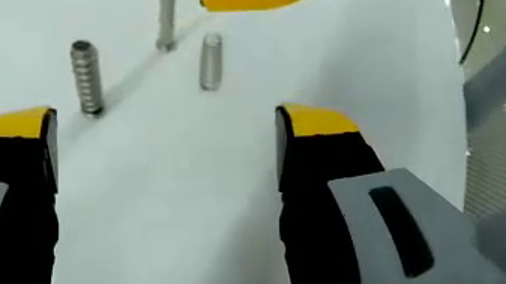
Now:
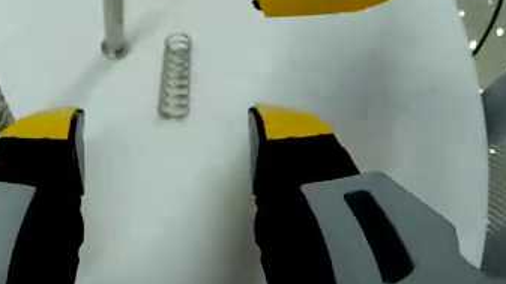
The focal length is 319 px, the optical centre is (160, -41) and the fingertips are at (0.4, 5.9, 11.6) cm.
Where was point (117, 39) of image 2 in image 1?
[168, 38]
